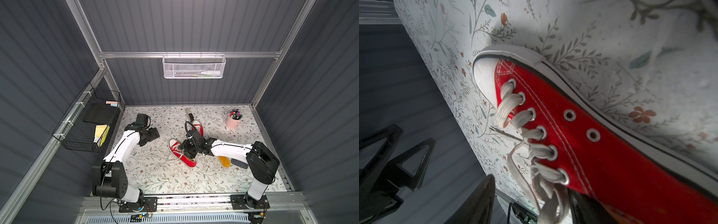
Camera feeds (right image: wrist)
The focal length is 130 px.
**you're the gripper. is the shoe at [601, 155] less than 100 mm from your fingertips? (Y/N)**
Y

